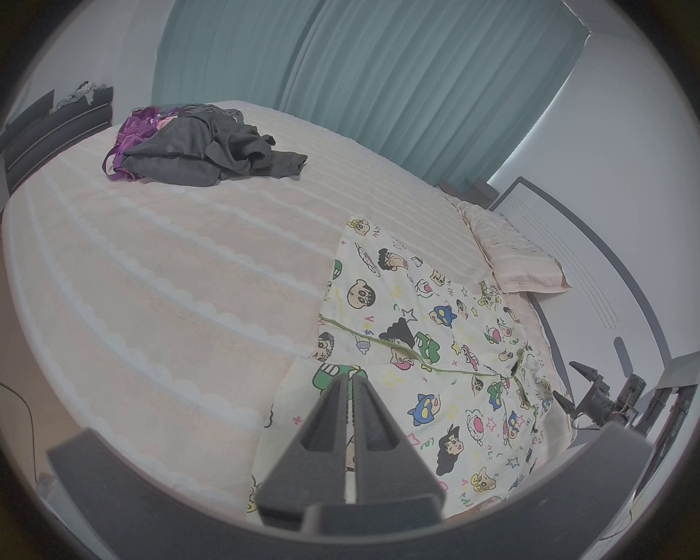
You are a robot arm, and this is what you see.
Need depth of the spot at pixel column 375, row 312 from the camera.
(A) 12 cm
(B) 24 cm
Answer: B
Find the real distance, not the image one, between the spot at pixel column 321, row 174 and the spot at pixel column 213, row 374.
(A) 24 cm
(B) 49 cm
(C) 11 cm
(D) 102 cm
Answer: B
What's the length of the vector from the spot at pixel column 238, row 248 to the spot at pixel column 441, row 442?
(A) 22 cm
(B) 54 cm
(C) 35 cm
Answer: C
please estimate depth for the spot at pixel column 311, row 327
(A) 20 cm
(B) 39 cm
Answer: A
Along the viewing direction, how far away is the spot at pixel column 441, row 442?
(A) 17 cm
(B) 8 cm
Answer: A
Please determine whether the spot at pixel column 213, row 374 is closer to the camera than the spot at pixel column 321, row 174.
(A) No
(B) Yes
Answer: B
Between the spot at pixel column 417, row 347 and the spot at pixel column 375, row 312, what's the distance?
(A) 7 cm
(B) 16 cm
(C) 34 cm
(D) 3 cm
Answer: A
